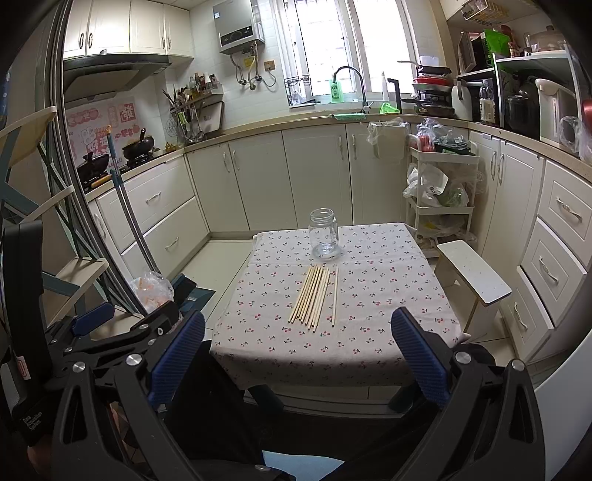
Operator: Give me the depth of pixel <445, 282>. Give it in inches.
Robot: about 38.0 in
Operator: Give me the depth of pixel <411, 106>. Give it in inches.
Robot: about 51.8 in
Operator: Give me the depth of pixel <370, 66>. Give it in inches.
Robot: about 52.0 in
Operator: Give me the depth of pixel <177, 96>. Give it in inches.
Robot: about 59.3 in
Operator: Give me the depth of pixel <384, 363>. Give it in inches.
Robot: about 13.7 in
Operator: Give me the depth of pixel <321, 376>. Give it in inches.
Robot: about 15.2 in
